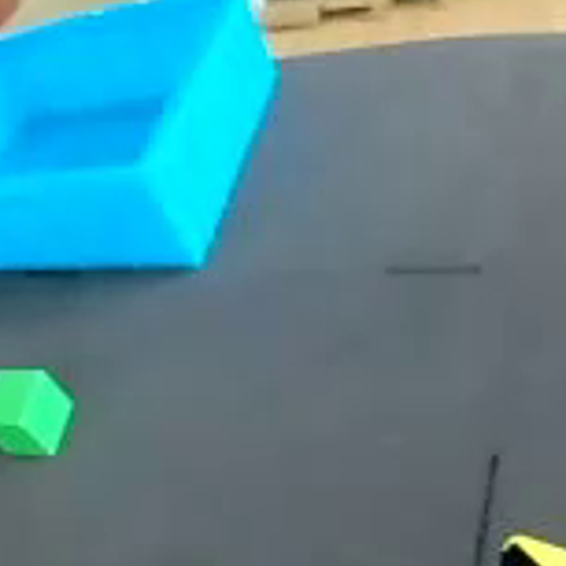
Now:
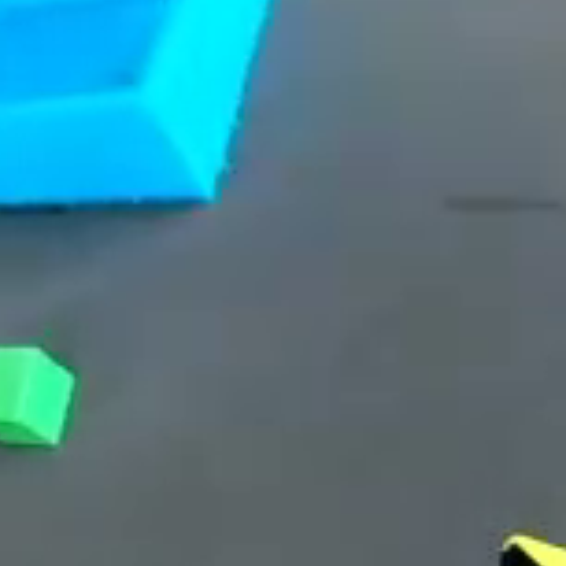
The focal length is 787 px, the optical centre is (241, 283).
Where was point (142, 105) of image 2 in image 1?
[142, 178]
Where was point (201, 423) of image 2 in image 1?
[175, 442]
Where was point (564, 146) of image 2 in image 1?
[499, 220]
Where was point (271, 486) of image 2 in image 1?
[228, 492]
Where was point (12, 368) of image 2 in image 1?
[21, 385]
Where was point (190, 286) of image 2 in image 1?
[177, 334]
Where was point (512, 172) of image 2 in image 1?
[452, 242]
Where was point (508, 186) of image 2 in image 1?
[448, 254]
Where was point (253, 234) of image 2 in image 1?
[233, 294]
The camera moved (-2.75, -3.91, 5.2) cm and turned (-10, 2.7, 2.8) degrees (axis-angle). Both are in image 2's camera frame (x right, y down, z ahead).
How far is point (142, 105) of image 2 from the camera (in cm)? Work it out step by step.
Same point in image 1: (142, 178)
Lens distortion: small
With the camera's turn undone = (142, 178) rotated by (10, -2.7, -2.8) degrees = (91, 38)
Shift in y = 38 - 105 = -67 px
Pixels from centre = 38 - 283 = -245 px
Depth = (focal length * move down - pixels from centre * move ahead) / shift = (787 * (-3.91) - (-245) * 5.2) / (-67) = (-3077.17 - (-1274)) / (-67) = -1803.17 / (-67) = 26.9 cm
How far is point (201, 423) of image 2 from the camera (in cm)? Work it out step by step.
Same point in image 1: (175, 442)
Lens distortion: small
With the camera's turn undone = (175, 442) rotated by (10, -2.7, -2.8) degrees = (144, 307)
Shift in y = 307 - 423 = -116 px
Pixels from centre = 307 - 283 = 24 px
Depth = (focal length * move down - pixels from centre * move ahead) / shift = (787 * (-3.91) - 24 * 5.2) / (-116) = (-3077.17 - 124.8) / (-116) = -3201.97 / (-116) = 27.6 cm
